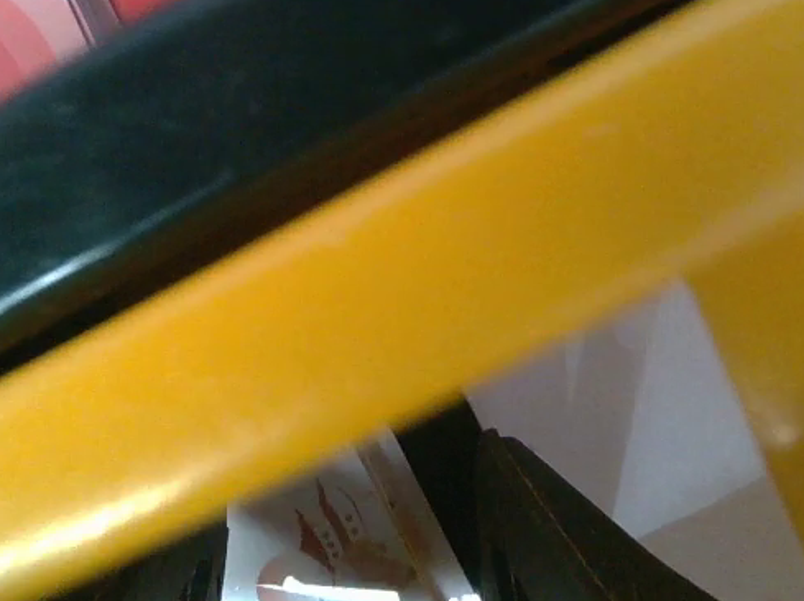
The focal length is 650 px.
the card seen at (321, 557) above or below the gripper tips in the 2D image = below
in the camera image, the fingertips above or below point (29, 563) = above
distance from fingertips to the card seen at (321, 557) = 2.0 centimetres
